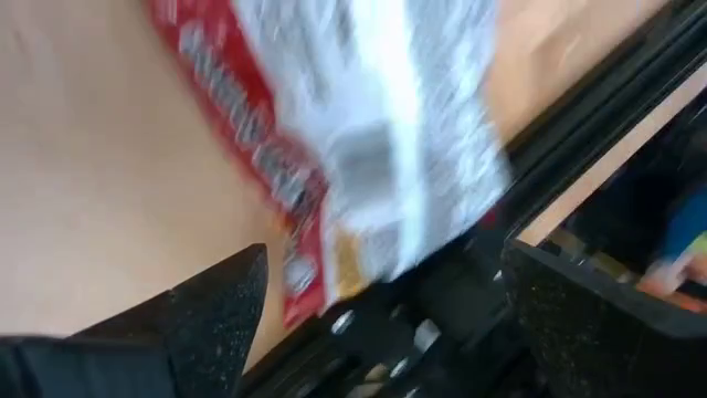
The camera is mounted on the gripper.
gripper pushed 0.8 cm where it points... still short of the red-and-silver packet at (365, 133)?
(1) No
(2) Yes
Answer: 2
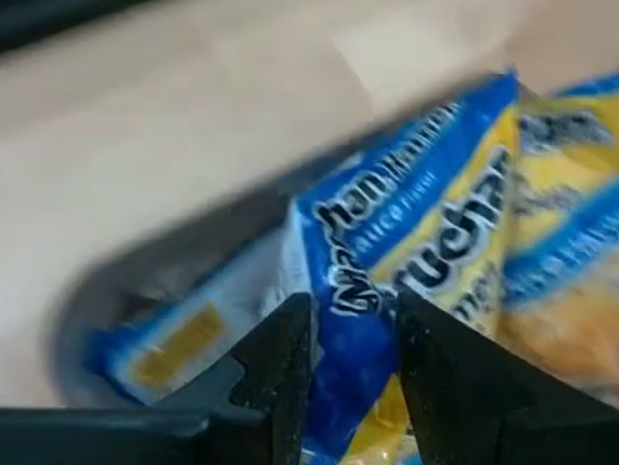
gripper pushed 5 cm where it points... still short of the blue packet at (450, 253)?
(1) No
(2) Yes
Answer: 1
